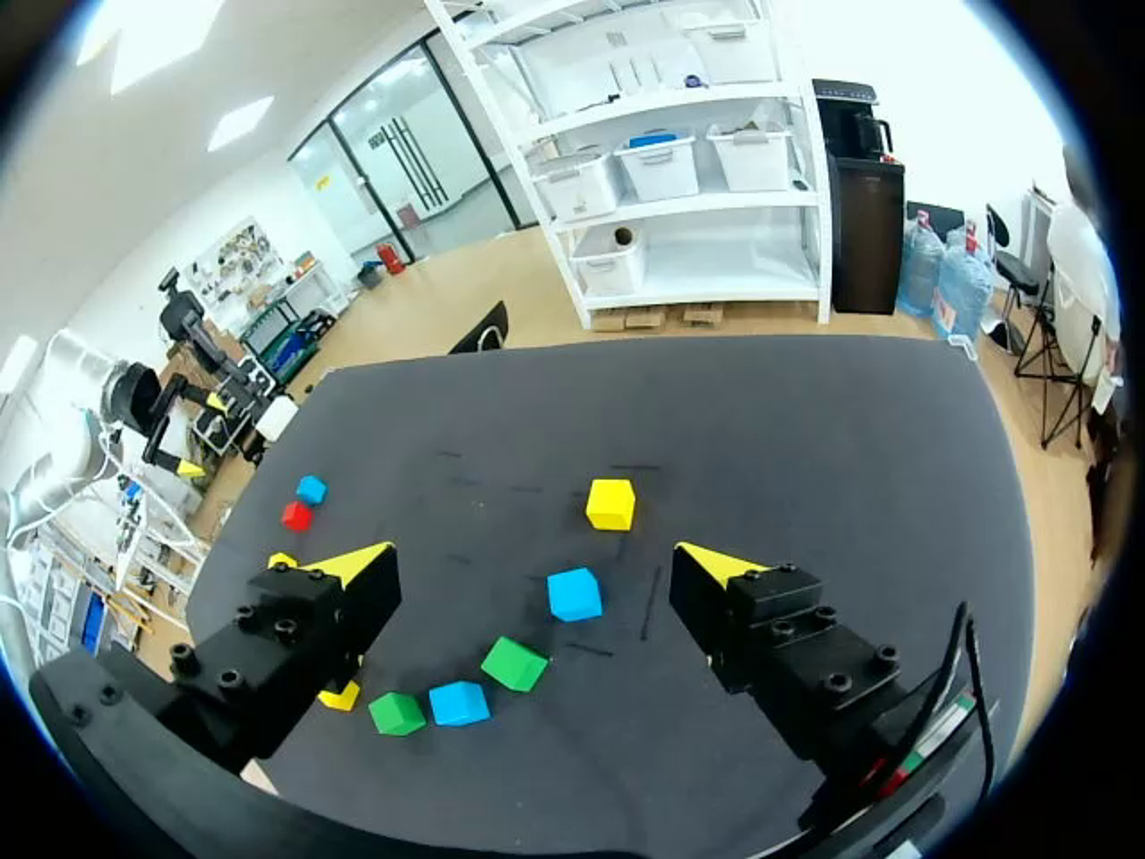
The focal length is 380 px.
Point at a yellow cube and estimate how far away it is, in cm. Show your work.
Location: (610, 509)
Endpoints: (587, 505), (634, 505)
Size in pixels = 634 - 587 = 47 px
Physical size ~ 3.6 cm
Depth = focal length * physical size / size in pixels = 380 * 3.6 / 47 = 29.1 cm
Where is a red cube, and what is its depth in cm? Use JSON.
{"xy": [296, 518], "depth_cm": 43.0}
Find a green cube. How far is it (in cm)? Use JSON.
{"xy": [510, 663], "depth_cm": 21.7}
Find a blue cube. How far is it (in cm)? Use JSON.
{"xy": [575, 591], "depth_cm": 24.0}
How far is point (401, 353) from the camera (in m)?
2.519
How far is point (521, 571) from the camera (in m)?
0.298
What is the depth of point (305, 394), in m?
2.910
